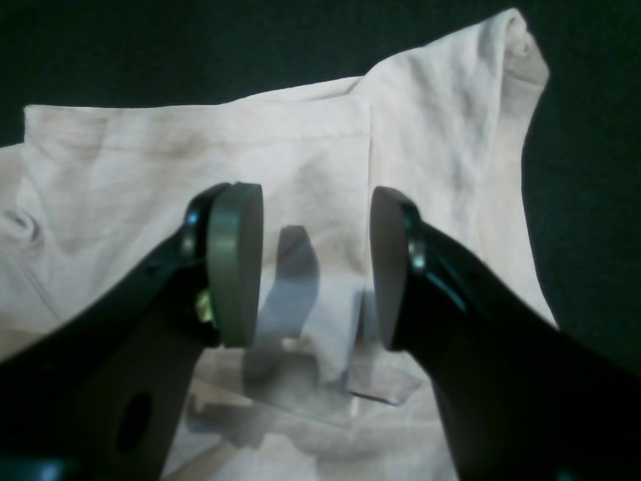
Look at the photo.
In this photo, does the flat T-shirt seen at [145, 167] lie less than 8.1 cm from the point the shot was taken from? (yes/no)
No.
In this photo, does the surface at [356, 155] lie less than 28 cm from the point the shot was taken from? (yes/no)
Yes.
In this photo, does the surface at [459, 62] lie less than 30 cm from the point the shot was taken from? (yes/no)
Yes.
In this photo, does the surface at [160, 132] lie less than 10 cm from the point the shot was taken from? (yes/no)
No.
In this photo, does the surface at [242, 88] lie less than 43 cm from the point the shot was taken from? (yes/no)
Yes.
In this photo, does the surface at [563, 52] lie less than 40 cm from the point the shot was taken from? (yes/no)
Yes.
